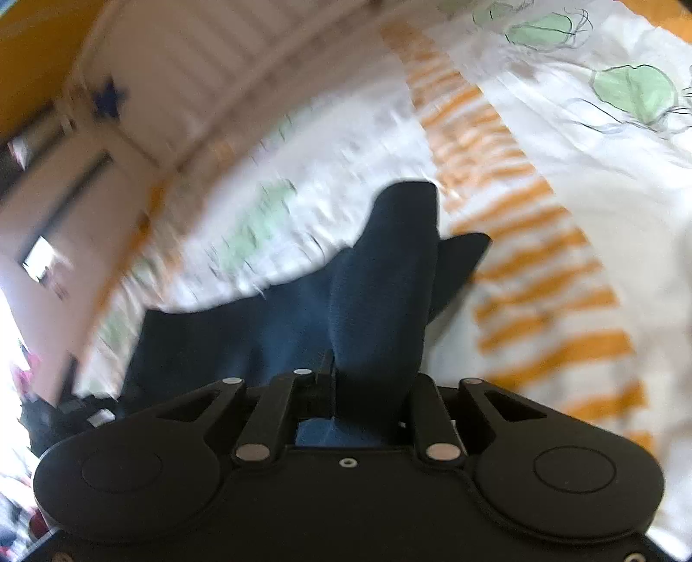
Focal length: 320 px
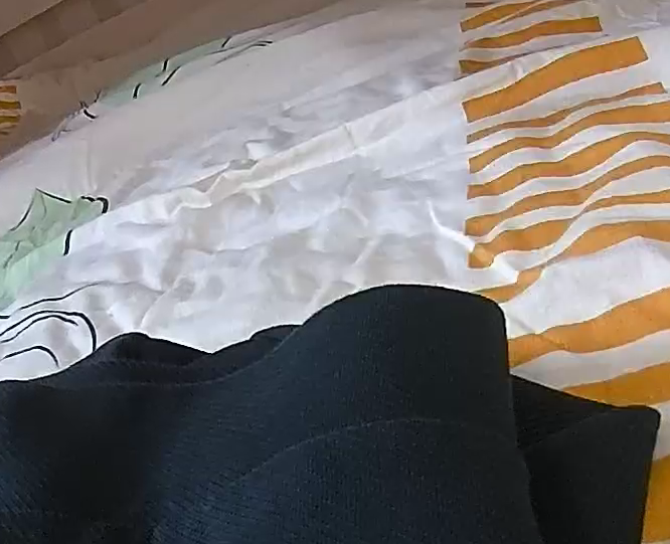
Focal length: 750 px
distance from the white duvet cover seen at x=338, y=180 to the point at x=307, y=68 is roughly 10.9 inches
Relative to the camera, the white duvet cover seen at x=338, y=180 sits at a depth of 14.5 inches.
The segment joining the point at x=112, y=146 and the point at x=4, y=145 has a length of 20.1 inches.
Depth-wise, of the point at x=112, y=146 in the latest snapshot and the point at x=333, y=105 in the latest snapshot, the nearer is the point at x=333, y=105 in the latest snapshot.
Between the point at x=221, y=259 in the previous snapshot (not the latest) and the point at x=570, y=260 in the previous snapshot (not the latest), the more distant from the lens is the point at x=221, y=259 in the previous snapshot (not the latest).
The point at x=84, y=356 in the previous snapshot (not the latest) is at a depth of 33.0 inches.
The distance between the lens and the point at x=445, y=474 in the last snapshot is 4.2 inches.
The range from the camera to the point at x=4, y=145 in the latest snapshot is 42.7 inches.
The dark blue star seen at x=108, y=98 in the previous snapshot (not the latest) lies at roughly 41.4 inches from the camera.
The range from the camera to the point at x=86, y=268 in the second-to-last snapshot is 39.5 inches.
